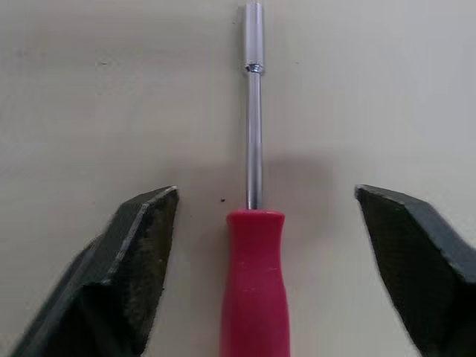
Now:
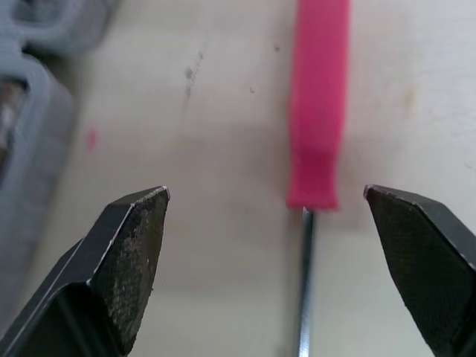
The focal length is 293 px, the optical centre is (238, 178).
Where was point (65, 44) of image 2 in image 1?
out of view
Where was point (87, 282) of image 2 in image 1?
on the gripper
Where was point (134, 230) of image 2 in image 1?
on the gripper
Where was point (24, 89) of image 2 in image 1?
out of view
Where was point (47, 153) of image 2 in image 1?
out of view
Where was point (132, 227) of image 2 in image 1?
on the gripper
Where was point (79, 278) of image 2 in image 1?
on the gripper
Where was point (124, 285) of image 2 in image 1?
on the gripper
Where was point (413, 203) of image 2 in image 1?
on the gripper
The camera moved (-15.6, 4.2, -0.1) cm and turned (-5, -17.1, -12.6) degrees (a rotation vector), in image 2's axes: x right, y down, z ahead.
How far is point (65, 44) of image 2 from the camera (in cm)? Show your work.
Same point in image 1: out of view, so can't triangulate
Estimated depth ≈ 12.1 cm
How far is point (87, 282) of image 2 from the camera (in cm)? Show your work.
Same point in image 1: it moves with the camera, so can't triangulate
Estimated depth ≈ 5.5 cm
